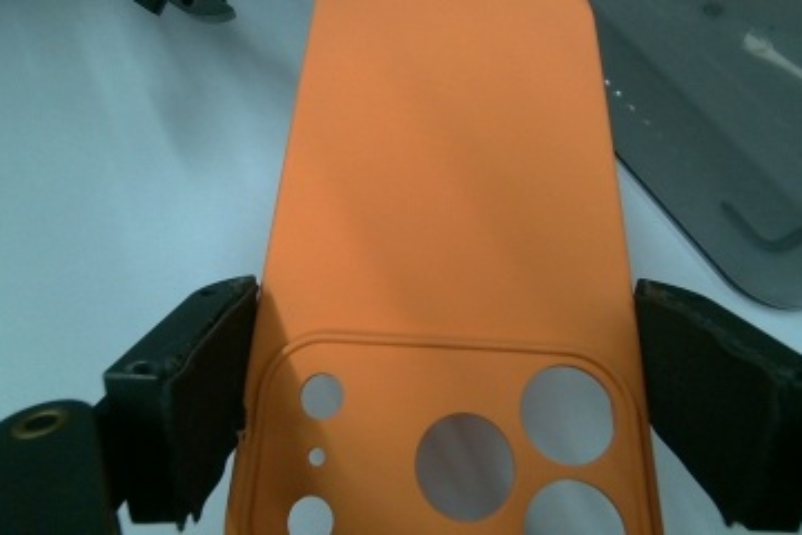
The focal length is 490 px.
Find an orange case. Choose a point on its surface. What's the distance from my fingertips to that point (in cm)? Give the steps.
Where the fingertips would meet: at (431, 295), depth ~ 11.2 cm
Orange case: at (448, 273), depth ~ 8.3 cm
Ahead = object depth - fingertip depth = 8.3 - 11.2 = -2.9 cm
Right of the fingertips ~ 0.1 cm
Down from the fingertips ~ -0.6 cm
Total distance = sqrt(ahead**2 + right**2 + down**2) = sqrt((-2.9)**2 + 0.1**2 + (-0.6)**2) = 3.0 cm
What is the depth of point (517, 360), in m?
0.078
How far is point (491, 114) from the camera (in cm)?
9.5
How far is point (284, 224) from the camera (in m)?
0.088
